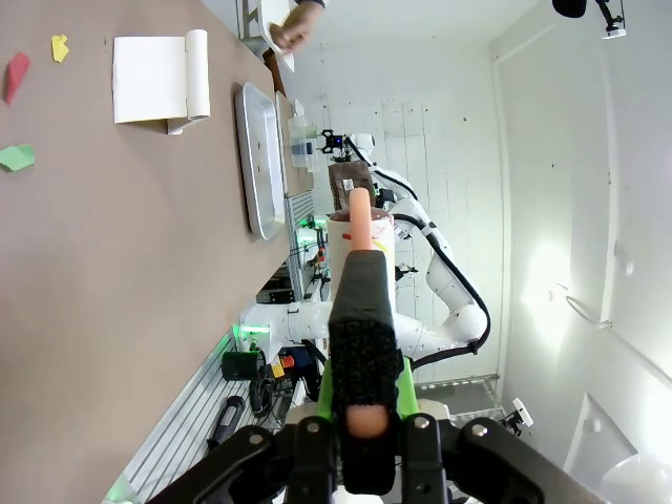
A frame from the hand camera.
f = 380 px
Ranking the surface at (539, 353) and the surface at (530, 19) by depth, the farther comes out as the surface at (539, 353).
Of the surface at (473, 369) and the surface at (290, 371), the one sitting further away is the surface at (473, 369).
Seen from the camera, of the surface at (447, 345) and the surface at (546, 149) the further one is the surface at (546, 149).
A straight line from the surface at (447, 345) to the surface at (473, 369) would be 3.6 meters long.
